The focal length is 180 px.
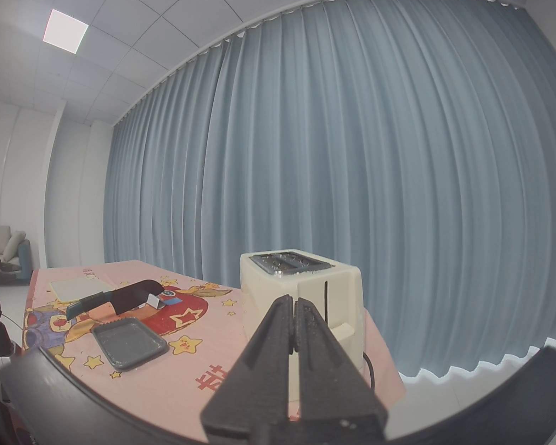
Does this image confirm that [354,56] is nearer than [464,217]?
No

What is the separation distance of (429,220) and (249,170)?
3.495 ft

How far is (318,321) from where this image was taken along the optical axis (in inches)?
2.94

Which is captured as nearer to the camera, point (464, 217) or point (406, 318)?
point (464, 217)

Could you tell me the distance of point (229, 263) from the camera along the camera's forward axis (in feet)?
4.08

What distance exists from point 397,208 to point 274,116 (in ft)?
3.01

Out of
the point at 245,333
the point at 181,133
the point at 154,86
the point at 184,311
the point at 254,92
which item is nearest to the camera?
the point at 245,333

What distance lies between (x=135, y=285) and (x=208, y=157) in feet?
3.67

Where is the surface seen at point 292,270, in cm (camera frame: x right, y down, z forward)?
(1.9, 6.4, 24.2)

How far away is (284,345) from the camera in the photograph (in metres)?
0.06

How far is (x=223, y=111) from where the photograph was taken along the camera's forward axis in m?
1.30

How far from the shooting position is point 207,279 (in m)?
1.30

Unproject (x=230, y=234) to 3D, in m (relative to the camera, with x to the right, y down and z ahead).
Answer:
(-0.324, 0.082, 1.248)

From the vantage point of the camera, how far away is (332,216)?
0.98 metres

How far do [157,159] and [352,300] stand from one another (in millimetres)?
2189

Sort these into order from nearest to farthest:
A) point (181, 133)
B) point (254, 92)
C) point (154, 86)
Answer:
point (254, 92), point (181, 133), point (154, 86)

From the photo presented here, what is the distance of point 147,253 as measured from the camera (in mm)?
1819

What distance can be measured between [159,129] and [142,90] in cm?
118.9

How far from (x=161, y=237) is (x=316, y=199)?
5.060 feet

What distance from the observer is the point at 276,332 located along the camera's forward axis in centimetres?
7.0

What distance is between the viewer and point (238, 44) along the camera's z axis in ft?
4.25

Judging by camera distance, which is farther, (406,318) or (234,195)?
(234,195)

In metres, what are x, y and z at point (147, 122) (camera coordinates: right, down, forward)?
(-1.769, -1.278, 1.953)
